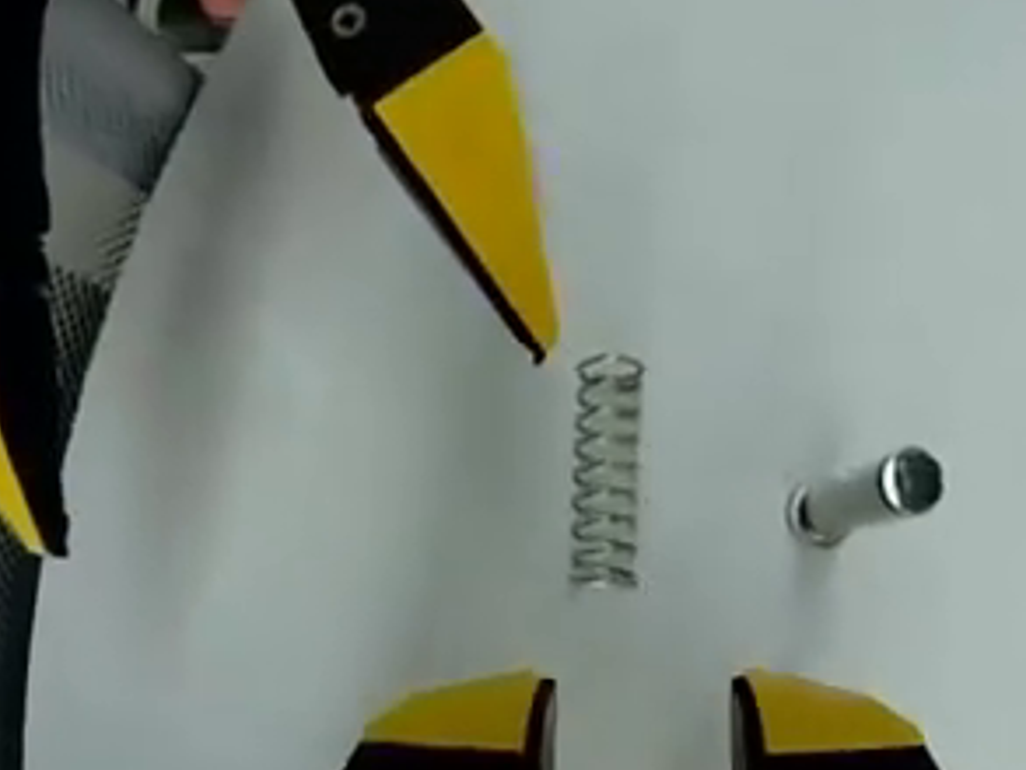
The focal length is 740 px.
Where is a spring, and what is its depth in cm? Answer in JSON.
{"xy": [607, 379], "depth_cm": 17.9}
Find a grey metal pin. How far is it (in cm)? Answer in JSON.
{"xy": [905, 484], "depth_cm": 11.3}
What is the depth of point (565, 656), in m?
0.16
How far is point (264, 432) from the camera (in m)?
0.17
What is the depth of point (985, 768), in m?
0.15
